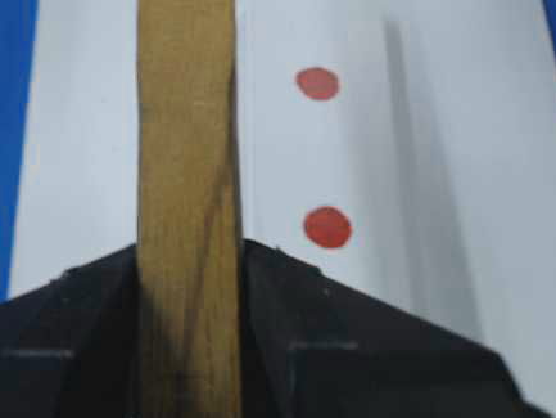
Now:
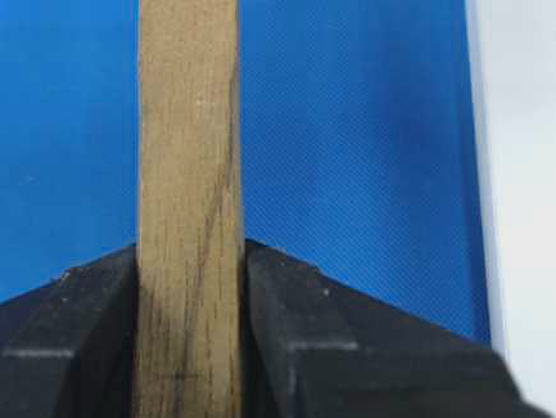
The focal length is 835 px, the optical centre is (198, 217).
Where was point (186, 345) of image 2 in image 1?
moved
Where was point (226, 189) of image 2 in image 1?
moved
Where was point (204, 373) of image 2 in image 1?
moved
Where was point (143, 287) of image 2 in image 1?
moved
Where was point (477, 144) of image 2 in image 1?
[24, 143]
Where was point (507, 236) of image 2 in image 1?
[31, 214]
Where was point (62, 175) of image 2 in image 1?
out of view
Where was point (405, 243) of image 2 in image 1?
out of view
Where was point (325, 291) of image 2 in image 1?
on the gripper
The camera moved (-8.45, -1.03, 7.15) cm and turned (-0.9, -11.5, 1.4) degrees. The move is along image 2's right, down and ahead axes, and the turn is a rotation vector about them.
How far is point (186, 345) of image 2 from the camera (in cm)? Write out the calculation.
In image 1: it moved, so can't triangulate
Depth by eye ≈ 13.1 cm
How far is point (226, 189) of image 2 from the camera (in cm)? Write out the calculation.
In image 1: it moved, so can't triangulate
Depth by eye ≈ 13.7 cm
